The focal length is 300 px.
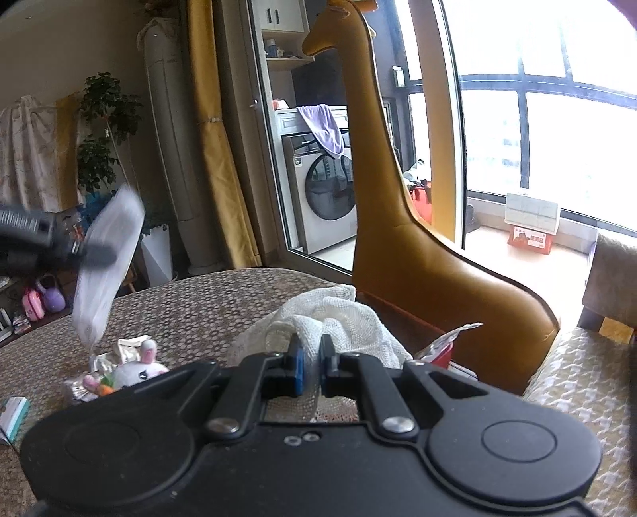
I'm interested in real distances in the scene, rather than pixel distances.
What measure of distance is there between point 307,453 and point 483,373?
2.103 ft

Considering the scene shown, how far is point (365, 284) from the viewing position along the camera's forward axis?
2.769 ft

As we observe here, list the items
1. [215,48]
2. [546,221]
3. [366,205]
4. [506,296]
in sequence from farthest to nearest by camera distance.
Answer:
[546,221] → [215,48] → [366,205] → [506,296]

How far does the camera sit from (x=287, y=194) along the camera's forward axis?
5.610 feet

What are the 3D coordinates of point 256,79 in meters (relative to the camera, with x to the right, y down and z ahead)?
(-0.295, -1.023, 1.315)

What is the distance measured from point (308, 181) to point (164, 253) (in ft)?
3.382

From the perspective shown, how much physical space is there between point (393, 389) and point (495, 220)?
7.665 ft

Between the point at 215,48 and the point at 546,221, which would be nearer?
the point at 215,48

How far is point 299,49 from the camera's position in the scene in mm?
1856

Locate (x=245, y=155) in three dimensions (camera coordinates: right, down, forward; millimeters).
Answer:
(-369, -645, 1523)

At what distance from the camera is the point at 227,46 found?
1220 millimetres

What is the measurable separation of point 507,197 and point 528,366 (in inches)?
62.70

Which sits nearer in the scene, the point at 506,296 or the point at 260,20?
the point at 506,296

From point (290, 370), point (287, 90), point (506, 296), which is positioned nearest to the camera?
point (290, 370)

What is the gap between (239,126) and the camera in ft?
4.761

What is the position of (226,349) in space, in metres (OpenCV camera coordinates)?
(-0.136, 0.122, 0.442)

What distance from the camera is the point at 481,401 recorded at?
0.065 m

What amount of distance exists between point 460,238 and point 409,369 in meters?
0.901

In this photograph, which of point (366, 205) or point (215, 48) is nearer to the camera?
point (366, 205)

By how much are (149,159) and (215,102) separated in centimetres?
58.1

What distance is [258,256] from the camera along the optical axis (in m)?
1.794

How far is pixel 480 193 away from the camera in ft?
6.616

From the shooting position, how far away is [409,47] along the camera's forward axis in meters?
1.946
